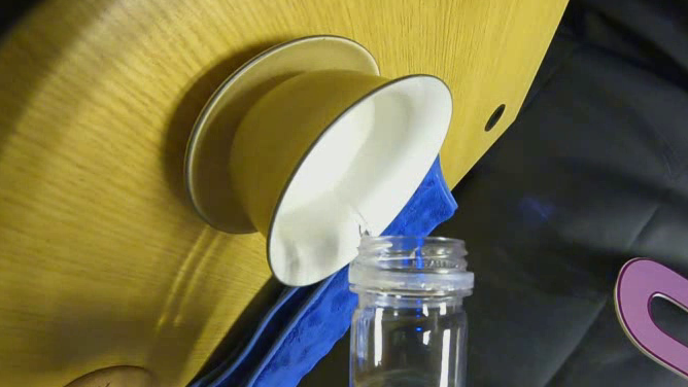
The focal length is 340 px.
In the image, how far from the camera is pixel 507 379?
1.240 ft

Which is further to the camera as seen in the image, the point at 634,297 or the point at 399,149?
the point at 634,297

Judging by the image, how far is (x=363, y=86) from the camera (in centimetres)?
9.9

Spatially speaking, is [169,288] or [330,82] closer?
[330,82]

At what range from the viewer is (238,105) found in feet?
0.377

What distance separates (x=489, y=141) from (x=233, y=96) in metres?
0.508

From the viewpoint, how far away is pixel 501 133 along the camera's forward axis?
55.2cm

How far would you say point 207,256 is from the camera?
17.5 centimetres

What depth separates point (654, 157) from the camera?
0.384 meters

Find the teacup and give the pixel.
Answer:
(357, 175)

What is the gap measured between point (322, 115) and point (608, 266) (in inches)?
22.14

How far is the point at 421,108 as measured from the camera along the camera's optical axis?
0.135m

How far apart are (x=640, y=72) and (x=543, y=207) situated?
422mm

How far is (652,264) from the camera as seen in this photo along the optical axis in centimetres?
36.9

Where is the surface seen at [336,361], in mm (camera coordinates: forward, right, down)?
(475, -23, 311)

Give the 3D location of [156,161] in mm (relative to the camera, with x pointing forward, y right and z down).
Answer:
(120, -78, -20)

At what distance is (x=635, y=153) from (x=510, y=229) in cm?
29.4

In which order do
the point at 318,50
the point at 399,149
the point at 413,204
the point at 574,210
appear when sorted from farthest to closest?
the point at 574,210 > the point at 413,204 > the point at 399,149 > the point at 318,50
